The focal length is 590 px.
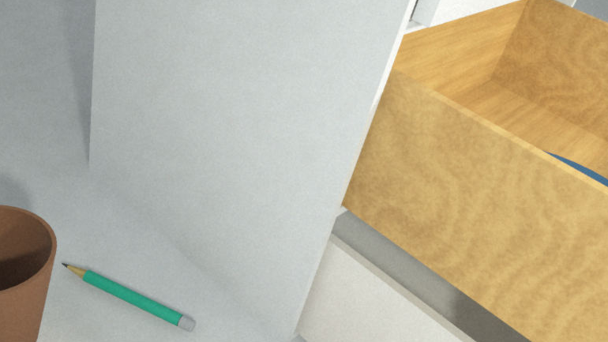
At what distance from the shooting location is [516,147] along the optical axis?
321mm

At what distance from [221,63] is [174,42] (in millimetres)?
53

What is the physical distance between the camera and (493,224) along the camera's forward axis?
34.4 cm

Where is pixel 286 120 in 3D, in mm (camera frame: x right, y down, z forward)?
(-12, -35, 404)

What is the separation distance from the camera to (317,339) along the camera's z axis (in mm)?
477

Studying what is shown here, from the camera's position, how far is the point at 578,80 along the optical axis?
0.605 m

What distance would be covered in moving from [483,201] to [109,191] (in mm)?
384

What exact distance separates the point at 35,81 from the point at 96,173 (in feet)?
0.642

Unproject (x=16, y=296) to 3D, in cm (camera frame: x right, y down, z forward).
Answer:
(-17.9, 7.8, 36.1)

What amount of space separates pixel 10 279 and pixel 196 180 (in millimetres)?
159

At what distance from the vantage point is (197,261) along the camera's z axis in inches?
20.83

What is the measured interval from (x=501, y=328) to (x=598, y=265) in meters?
0.260

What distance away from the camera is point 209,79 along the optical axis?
1.444 ft

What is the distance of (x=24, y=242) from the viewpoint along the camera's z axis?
0.420m

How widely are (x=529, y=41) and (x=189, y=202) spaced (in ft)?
1.281

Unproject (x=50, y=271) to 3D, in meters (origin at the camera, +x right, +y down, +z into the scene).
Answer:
(-0.169, 0.067, 0.390)

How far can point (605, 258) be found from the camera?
1.015 feet

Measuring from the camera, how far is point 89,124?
0.666 m
